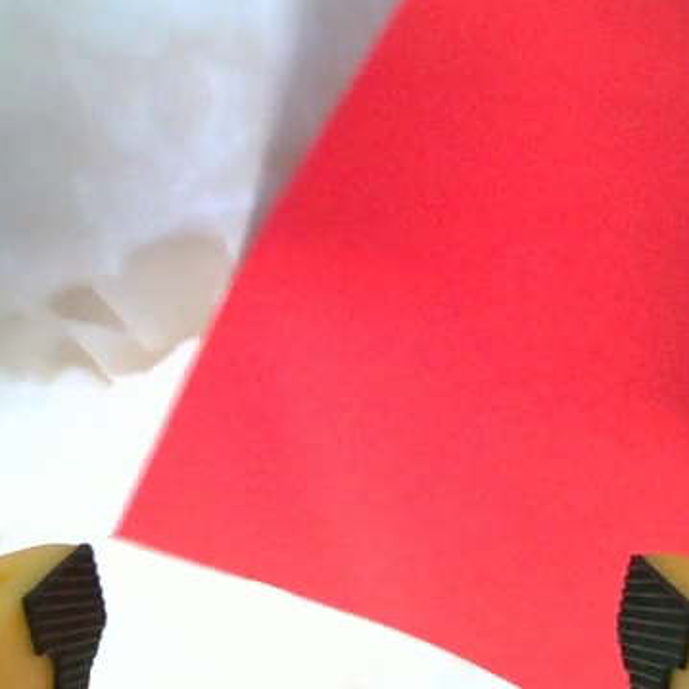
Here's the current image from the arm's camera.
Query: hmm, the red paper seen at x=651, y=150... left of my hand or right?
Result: right
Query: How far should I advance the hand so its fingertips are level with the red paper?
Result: 8.9 centimetres
